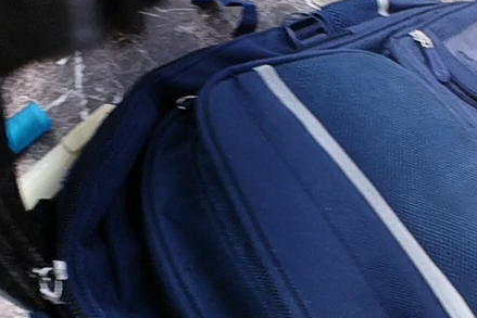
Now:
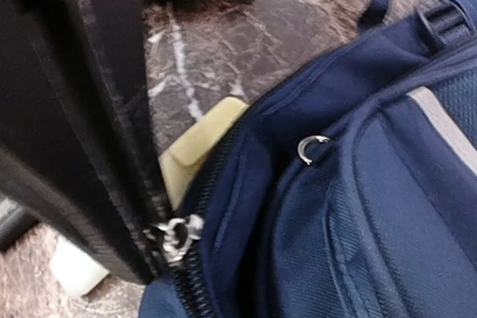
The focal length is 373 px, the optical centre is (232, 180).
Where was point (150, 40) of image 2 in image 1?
[58, 63]
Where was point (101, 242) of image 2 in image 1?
moved
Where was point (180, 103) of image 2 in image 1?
[75, 110]
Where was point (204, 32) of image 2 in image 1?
[99, 56]
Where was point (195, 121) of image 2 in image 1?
[84, 123]
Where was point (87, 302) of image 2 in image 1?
hidden
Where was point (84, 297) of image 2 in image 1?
out of view
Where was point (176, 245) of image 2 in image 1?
moved
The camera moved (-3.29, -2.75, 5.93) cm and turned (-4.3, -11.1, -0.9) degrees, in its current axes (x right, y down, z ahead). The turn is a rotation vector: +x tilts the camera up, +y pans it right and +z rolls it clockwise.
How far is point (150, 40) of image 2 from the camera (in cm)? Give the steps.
In image 1: (58, 63)
Lens distortion: too large to triangulate
Estimated depth ≈ 22.1 cm
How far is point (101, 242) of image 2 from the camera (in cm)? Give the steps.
In image 1: it moved, so can't triangulate
Estimated depth ≈ 7.8 cm
